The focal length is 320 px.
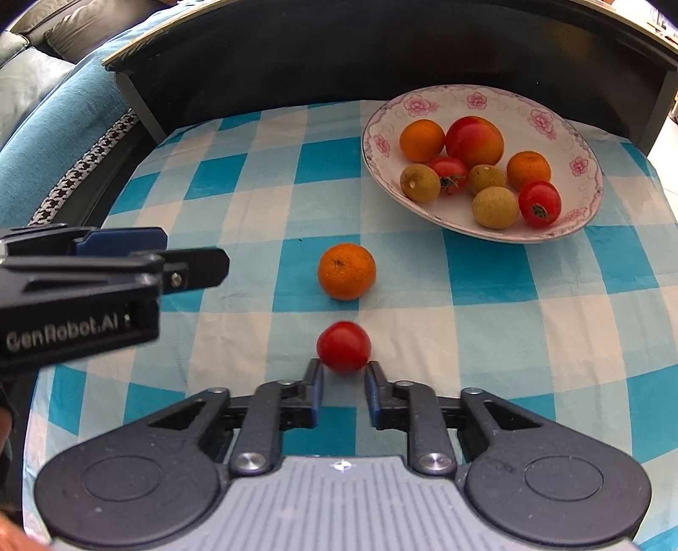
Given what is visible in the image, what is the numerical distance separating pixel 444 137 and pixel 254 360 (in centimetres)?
20.2

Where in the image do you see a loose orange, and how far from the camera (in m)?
[346, 271], 0.170 m

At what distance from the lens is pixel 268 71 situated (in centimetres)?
26.2

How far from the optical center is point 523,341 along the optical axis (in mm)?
158

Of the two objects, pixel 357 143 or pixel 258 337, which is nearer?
pixel 258 337

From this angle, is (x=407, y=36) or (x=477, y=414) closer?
(x=477, y=414)

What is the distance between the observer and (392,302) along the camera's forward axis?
18.6 cm

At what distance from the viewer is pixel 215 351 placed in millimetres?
192

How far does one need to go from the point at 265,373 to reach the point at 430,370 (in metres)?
0.095

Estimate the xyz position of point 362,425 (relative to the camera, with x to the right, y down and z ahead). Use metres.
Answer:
(0.011, 0.070, 0.158)

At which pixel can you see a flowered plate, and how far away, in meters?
(424,100), 0.234 meters

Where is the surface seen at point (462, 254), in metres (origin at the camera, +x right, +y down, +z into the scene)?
(0.078, -0.026, 0.191)

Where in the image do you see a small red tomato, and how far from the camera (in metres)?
(344,346), 0.138 metres

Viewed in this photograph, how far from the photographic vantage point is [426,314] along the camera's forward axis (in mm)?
179

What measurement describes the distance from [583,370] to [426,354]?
98 millimetres

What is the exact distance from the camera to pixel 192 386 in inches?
7.19

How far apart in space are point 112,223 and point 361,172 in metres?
0.268

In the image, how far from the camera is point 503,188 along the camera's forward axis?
0.168 meters

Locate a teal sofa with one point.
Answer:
[51, 140]

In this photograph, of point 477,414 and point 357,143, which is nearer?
point 477,414

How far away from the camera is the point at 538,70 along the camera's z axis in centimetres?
19.3
